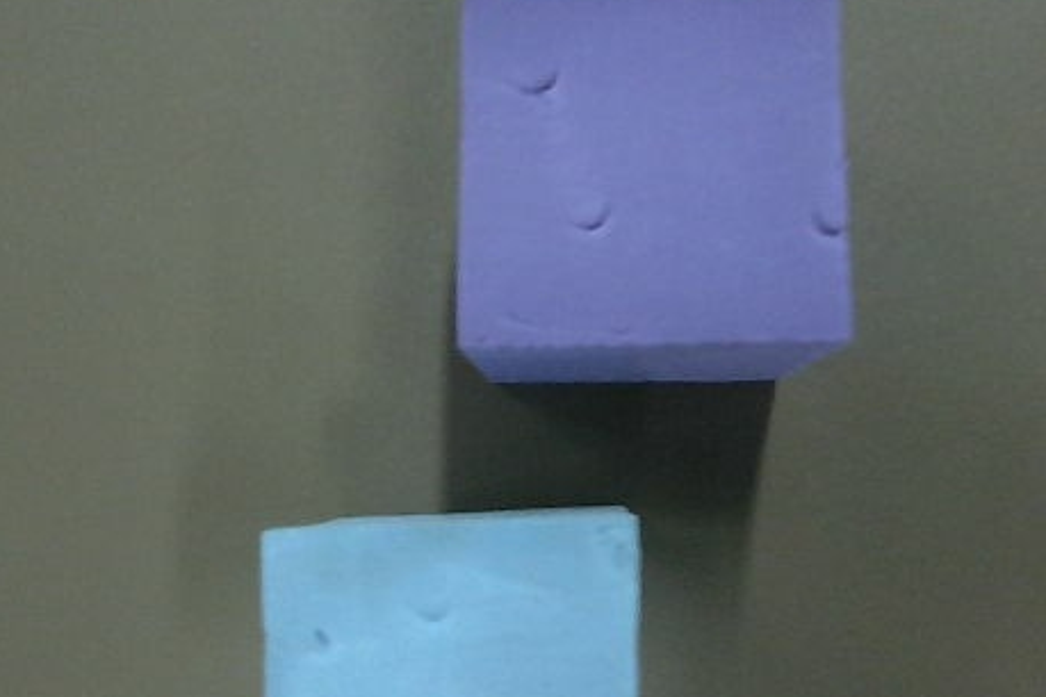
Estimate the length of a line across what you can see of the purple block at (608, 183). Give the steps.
Real size ≈ 6.1 cm
Edge pixels: (460, 187), (847, 177)
Size in the image = √((847 - 460)² + (187 - 177)²) = 387 px
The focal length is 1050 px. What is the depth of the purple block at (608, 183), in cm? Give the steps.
Depth = focal length · real size / size in the image = 1050 · 6.1 / 387 = 16.6 cm
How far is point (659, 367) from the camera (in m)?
0.193
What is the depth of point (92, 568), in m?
0.229
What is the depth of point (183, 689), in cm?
22.3
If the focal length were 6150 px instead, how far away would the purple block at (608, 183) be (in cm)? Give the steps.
Depth = focal length · real size / size in the image = 6150 · 6.1 / 387 = 96.9 cm
